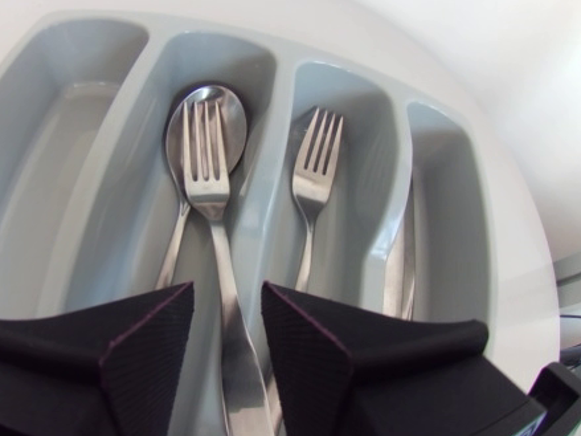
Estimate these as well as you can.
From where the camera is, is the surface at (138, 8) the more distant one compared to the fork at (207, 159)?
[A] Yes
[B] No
A
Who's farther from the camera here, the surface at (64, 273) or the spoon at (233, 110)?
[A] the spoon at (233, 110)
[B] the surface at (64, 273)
A
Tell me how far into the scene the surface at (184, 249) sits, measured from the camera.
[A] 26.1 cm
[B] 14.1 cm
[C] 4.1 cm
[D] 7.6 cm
B
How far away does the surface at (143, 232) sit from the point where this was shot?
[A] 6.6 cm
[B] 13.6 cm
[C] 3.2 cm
B
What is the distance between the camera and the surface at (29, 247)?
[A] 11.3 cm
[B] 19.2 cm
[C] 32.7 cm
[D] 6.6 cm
A
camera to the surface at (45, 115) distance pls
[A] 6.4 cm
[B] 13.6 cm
B
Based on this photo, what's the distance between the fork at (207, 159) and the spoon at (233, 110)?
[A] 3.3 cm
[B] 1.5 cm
A
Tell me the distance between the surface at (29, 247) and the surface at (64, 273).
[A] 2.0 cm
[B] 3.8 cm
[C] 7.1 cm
C
